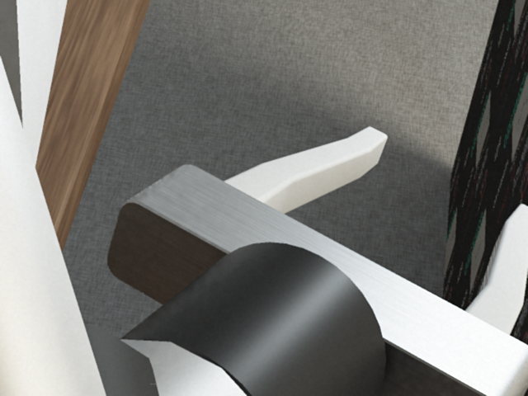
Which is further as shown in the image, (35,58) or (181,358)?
(35,58)

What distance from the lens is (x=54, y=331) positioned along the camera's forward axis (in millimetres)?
284

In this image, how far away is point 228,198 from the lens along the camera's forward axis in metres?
0.448

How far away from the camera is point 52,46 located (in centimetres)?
75.1

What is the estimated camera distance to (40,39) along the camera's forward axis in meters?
0.692

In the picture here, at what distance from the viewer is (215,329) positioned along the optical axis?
0.354 meters

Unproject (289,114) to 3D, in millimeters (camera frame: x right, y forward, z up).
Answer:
(34, 1753, 112)

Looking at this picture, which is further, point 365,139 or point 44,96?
point 44,96

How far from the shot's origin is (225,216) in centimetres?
43.7

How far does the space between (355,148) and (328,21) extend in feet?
4.592

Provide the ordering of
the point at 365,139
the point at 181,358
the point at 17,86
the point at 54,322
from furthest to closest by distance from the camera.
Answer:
the point at 17,86 > the point at 365,139 > the point at 181,358 > the point at 54,322

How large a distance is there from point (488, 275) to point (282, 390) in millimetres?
148

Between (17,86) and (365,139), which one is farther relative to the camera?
(17,86)

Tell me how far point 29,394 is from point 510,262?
250 millimetres

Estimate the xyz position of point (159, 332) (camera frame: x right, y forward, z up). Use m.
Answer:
(-0.028, 0.353, -0.036)

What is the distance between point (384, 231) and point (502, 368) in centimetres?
121.1

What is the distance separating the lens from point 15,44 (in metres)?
0.608

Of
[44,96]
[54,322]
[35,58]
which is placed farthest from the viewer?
[44,96]

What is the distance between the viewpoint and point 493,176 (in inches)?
50.74

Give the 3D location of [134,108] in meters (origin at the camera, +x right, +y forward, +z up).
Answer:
(-0.170, 1.732, 0.118)

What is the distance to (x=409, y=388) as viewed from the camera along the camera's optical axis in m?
0.406

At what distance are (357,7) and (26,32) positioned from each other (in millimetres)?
1339

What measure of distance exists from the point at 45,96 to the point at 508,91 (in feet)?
2.170
